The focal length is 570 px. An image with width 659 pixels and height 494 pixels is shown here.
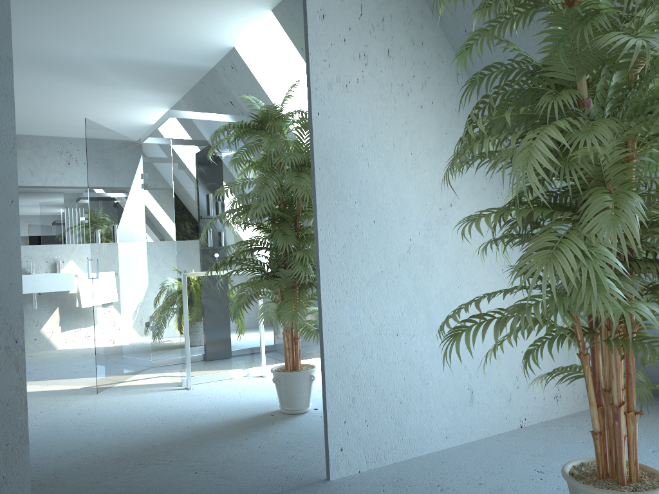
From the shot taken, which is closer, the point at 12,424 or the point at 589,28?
the point at 589,28

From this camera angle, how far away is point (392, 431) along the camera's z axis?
2.54 m

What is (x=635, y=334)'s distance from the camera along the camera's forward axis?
1630mm

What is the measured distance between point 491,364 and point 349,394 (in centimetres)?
84

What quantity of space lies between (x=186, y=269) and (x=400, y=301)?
3.25ft

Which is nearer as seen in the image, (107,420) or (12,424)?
(12,424)

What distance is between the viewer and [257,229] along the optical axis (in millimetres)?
2278

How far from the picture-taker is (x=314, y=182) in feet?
7.89

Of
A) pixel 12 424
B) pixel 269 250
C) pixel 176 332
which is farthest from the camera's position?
pixel 269 250

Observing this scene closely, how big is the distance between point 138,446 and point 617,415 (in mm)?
1562

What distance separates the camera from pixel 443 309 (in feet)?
8.91

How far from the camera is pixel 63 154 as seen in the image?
1935 mm

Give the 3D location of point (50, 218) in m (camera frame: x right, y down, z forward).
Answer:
(-0.93, -0.10, 1.91)

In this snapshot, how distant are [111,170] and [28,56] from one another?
445mm

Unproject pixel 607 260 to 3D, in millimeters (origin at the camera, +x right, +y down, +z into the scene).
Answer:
(632, 30, 1297)

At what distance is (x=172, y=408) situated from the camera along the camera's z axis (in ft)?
6.83

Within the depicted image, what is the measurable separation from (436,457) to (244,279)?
1.21 m

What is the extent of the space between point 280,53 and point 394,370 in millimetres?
1458

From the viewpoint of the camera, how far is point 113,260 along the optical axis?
2.00 meters

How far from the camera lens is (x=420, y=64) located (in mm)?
2704

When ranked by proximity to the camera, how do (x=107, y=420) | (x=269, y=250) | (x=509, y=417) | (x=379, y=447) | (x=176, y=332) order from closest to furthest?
(x=107, y=420) → (x=176, y=332) → (x=269, y=250) → (x=379, y=447) → (x=509, y=417)

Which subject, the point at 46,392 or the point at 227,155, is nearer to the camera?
the point at 46,392

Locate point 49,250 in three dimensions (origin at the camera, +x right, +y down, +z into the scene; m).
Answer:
(-0.93, 0.01, 1.90)
